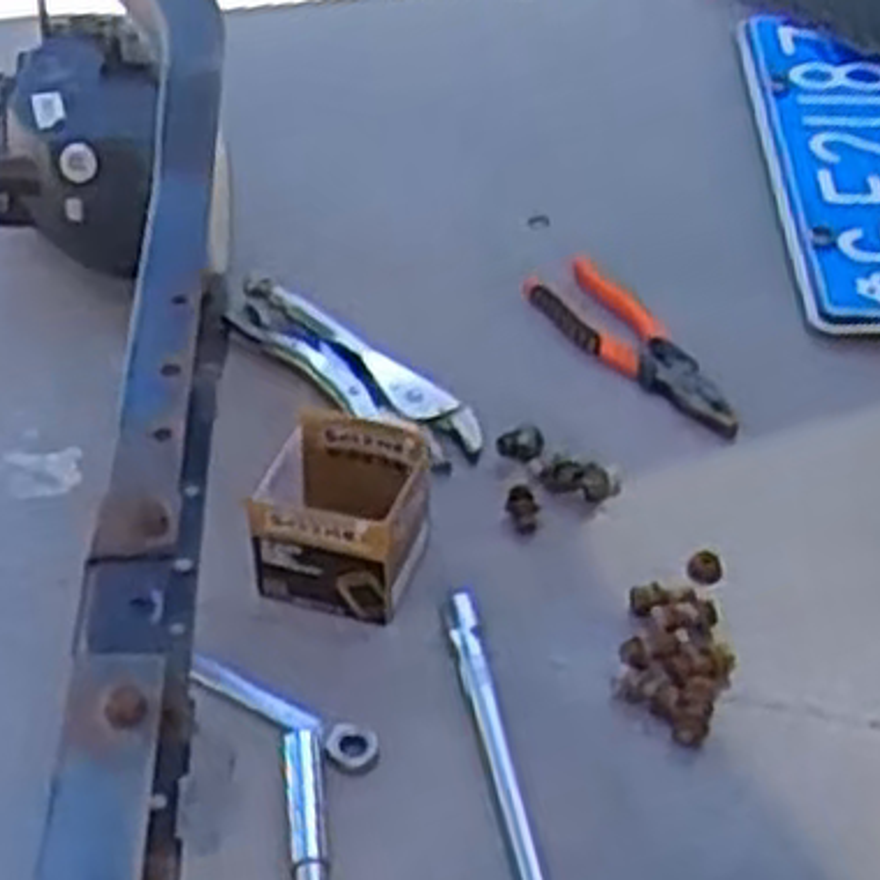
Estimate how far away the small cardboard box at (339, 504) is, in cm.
92.9
